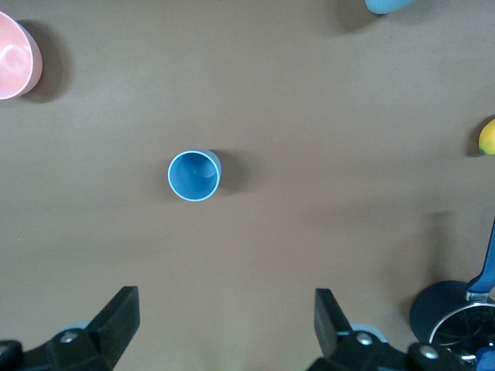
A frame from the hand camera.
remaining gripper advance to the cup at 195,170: 40.4 cm
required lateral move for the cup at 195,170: left
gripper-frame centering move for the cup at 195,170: left: 8.7 cm; up: 4.4 cm
